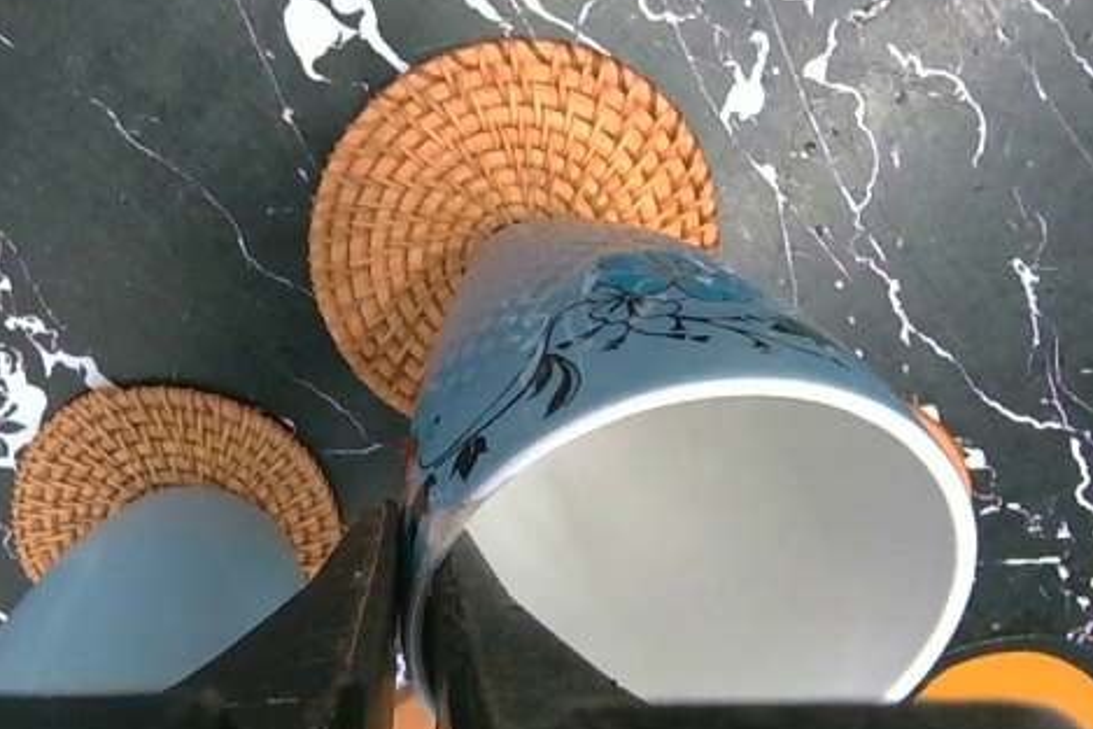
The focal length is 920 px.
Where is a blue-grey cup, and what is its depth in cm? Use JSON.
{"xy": [688, 480], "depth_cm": 18.4}
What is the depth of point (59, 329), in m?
0.25
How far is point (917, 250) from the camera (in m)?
0.24
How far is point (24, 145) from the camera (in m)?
0.23
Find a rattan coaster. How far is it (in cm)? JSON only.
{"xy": [502, 131], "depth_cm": 22.6}
